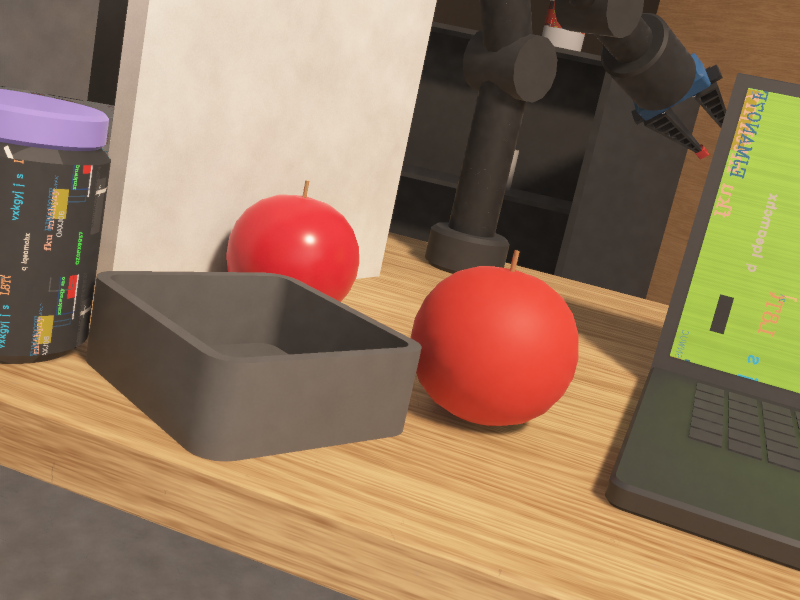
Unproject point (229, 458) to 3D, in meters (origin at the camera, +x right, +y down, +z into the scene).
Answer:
(-0.065, 0.060, 0.346)

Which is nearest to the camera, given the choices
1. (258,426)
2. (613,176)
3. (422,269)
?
(258,426)

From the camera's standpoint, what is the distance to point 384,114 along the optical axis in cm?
65.5

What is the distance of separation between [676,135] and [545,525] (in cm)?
75.6

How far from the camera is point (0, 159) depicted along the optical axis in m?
0.362

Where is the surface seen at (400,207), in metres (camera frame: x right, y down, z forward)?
(0.001, -0.222, 2.178)

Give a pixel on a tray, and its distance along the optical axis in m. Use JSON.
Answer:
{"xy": [249, 390], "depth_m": 0.341}

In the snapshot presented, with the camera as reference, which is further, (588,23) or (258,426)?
(588,23)

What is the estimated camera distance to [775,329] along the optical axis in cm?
55.4

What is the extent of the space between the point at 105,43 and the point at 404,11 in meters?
2.452

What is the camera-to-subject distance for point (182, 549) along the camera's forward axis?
1.540 meters

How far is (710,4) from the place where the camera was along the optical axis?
383.3 centimetres

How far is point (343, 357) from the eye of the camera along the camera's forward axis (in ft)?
1.208

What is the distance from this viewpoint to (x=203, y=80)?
1.653ft

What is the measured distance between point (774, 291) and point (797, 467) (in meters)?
0.153

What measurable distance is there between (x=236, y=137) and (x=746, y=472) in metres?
0.334

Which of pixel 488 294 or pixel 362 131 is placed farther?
pixel 362 131

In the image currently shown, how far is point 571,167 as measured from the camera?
81.95 inches
